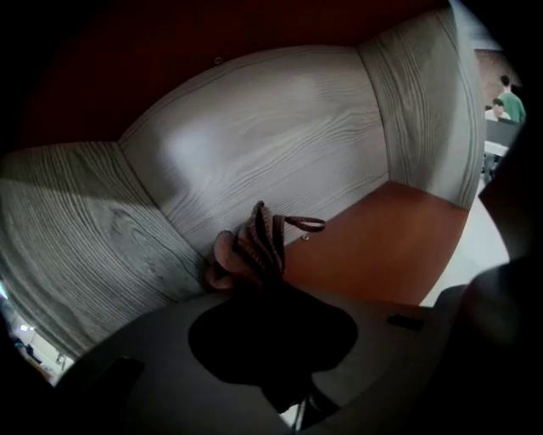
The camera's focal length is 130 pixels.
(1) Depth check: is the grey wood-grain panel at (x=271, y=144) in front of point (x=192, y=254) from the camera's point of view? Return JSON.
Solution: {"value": true}
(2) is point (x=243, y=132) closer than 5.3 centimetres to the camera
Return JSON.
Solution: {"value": false}
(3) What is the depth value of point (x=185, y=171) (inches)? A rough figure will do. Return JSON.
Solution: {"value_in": 4}
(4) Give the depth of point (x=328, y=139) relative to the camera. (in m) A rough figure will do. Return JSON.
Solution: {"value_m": 0.13}
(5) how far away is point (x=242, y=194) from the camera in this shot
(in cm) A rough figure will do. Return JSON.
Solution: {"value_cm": 13}
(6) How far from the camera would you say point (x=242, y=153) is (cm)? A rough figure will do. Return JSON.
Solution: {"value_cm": 11}
